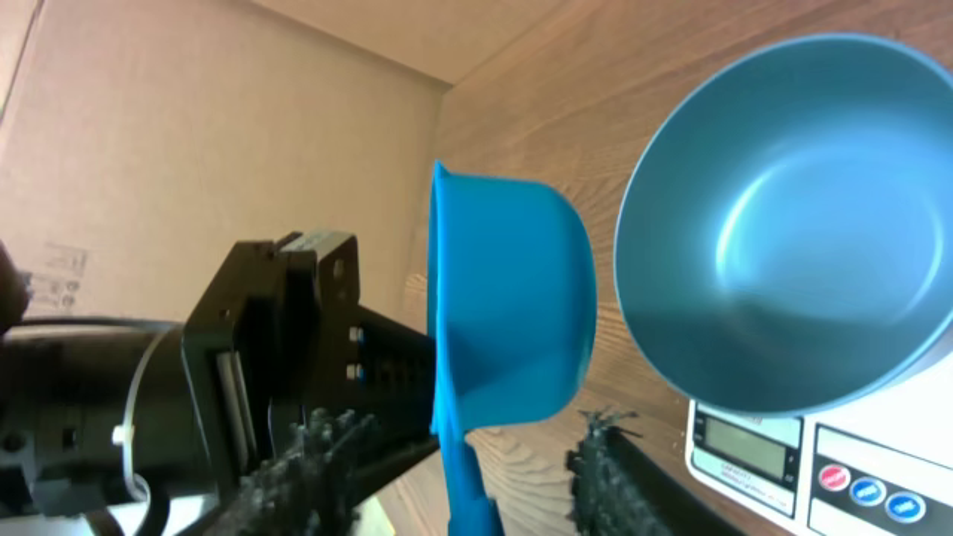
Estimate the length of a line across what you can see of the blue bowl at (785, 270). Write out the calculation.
Actual span ≈ 16.1 cm
Opposite edges: (783, 43), (783, 413)
Span in the image = 413 − 43 = 370 px
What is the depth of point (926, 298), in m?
0.20
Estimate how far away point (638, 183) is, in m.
0.29
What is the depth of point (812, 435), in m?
0.25
